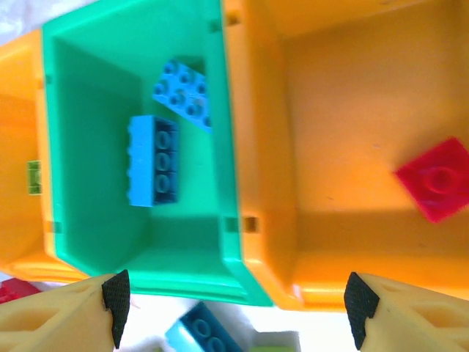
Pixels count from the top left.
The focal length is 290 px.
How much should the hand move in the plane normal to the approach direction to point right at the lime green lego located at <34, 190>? 183 mm left, 51 mm down
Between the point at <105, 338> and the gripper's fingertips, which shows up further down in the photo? the point at <105, 338>
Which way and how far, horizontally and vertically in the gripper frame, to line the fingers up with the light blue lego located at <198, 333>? 26 mm left, 110 mm down
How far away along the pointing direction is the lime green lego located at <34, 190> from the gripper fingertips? 163 mm
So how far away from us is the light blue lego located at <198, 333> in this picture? 198 mm
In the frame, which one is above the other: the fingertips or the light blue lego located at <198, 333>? the fingertips
